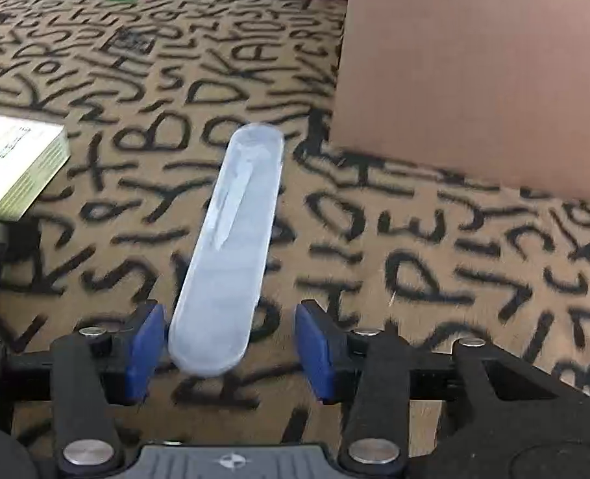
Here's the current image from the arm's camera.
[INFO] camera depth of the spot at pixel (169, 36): 339 mm.
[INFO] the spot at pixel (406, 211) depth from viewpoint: 225 mm.
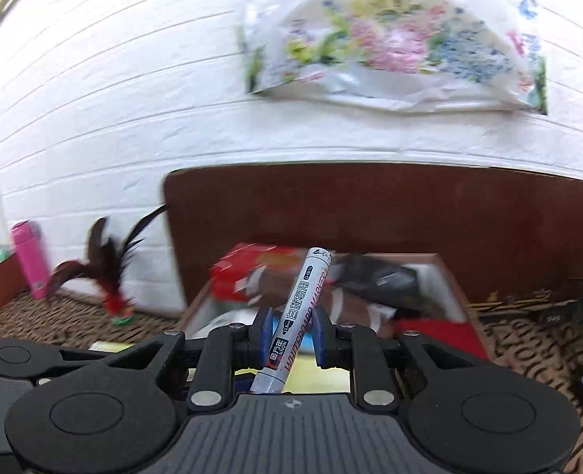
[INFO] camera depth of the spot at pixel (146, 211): 475 mm.
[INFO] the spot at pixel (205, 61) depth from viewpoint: 374 mm.
